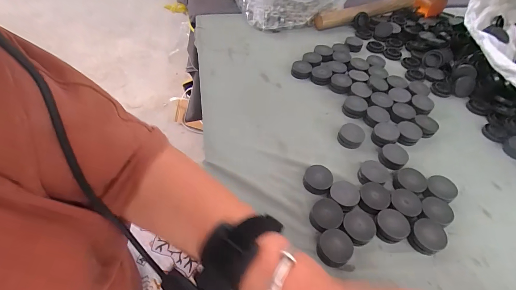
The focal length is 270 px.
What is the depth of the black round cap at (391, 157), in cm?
35.0
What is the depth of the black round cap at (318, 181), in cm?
32.4
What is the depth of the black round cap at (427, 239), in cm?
28.6
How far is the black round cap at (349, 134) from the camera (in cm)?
37.3
